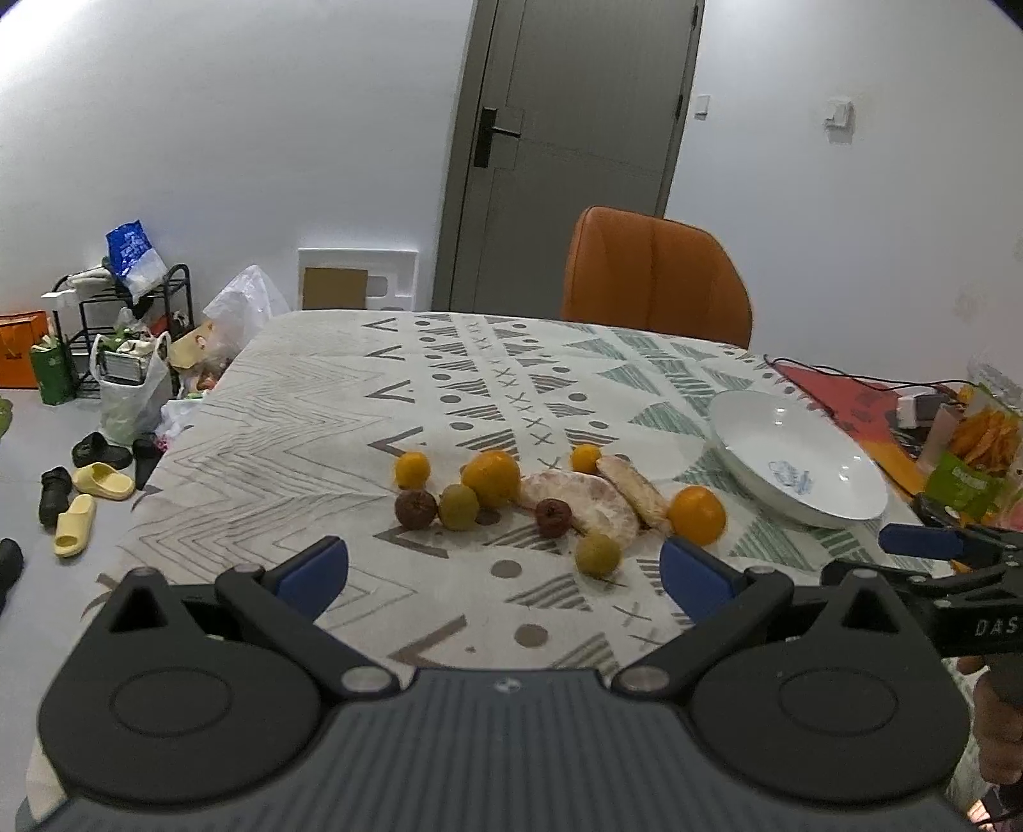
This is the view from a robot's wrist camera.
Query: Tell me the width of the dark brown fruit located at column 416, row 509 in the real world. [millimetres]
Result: 26
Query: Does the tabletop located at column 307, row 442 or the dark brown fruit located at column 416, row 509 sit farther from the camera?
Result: tabletop
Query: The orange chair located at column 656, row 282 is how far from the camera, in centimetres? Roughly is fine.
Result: 92
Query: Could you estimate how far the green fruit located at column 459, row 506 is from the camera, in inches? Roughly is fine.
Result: 11
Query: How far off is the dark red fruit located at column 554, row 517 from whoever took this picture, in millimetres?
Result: 293
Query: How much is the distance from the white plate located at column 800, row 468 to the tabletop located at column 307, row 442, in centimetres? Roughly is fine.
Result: 45
